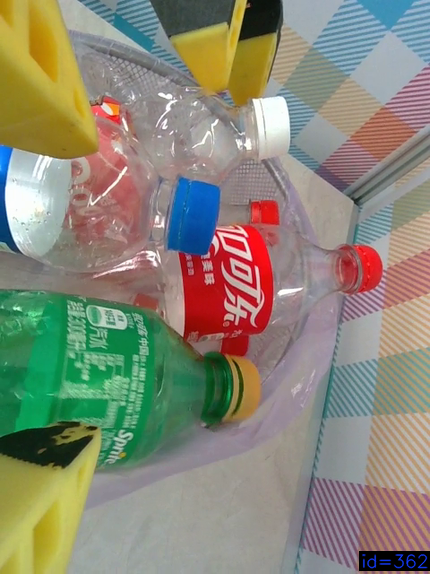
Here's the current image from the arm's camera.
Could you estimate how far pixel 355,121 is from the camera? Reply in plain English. Along the camera's viewing axis, pixel 355,121 is 0.696 m out.
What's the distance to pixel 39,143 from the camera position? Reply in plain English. The image puts pixel 39,143 at a depth of 0.086 m.
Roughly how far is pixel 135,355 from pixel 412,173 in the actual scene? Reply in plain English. Pixel 412,173 lies at a distance from pixel 135,355 of about 0.744 m.
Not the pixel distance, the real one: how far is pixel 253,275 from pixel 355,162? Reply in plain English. Pixel 253,275 and pixel 355,162 sit about 0.706 m from each other.
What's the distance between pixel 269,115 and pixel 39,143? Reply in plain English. In the real scene, pixel 269,115 and pixel 39,143 are separated by 0.126 m, point to point.
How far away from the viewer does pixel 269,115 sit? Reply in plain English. Pixel 269,115 lies at roughly 0.177 m from the camera.
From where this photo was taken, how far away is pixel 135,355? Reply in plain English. By my estimate, pixel 135,355 is 0.132 m from the camera.
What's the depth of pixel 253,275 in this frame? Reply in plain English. In camera coordinates, pixel 253,275 has a depth of 0.179 m.
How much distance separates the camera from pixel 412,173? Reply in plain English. Pixel 412,173 lies at roughly 0.693 m from the camera.
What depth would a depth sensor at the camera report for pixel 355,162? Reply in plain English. The distance between the lens and pixel 355,162 is 0.768 m.
